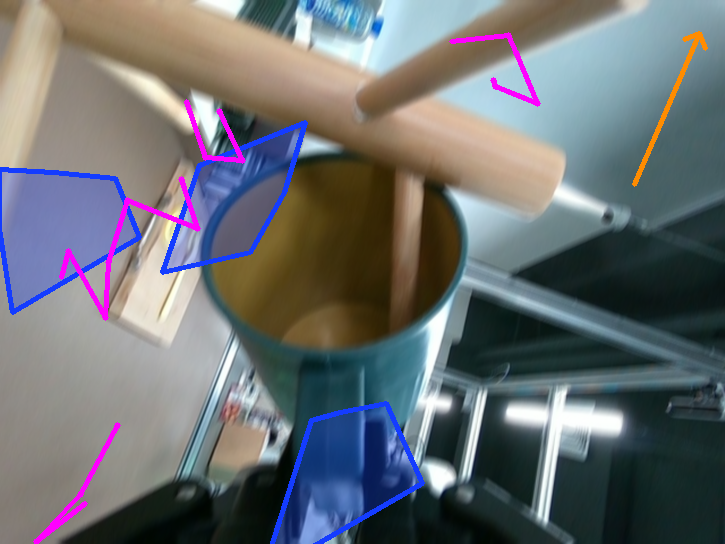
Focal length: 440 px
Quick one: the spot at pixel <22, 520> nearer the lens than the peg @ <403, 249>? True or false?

False

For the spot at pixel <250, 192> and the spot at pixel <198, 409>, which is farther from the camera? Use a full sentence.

Looking at the spot at pixel <250, 192> and the spot at pixel <198, 409>, the one further back is the spot at pixel <198, 409>.

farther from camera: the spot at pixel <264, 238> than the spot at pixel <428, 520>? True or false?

True

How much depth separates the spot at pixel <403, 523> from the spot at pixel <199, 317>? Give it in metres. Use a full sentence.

The range offset of the spot at pixel <199, 317> beyond the spot at pixel <403, 523> is 1.070 m.

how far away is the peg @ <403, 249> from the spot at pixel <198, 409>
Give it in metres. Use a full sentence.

The estimated distance from the peg @ <403, 249> to the spot at pixel <198, 409> is 1.830 m.

